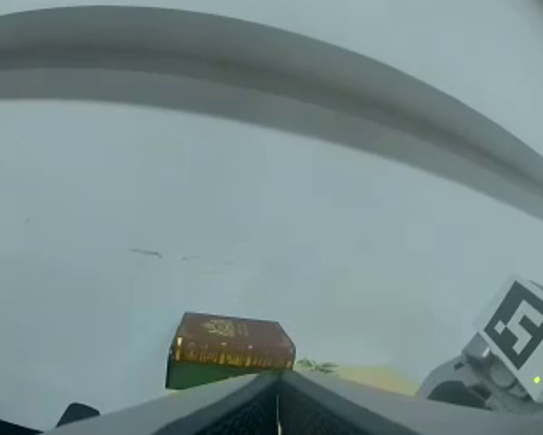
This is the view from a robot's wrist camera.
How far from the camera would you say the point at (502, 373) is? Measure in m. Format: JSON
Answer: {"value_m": 0.151}
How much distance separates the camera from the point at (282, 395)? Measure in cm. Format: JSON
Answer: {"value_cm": 9.2}
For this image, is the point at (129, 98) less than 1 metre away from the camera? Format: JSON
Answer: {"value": true}
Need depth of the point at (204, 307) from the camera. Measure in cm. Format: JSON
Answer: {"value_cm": 56.6}
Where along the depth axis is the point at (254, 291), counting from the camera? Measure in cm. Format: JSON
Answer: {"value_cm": 59.6}
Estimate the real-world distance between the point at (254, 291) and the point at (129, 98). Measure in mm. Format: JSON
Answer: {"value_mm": 551}
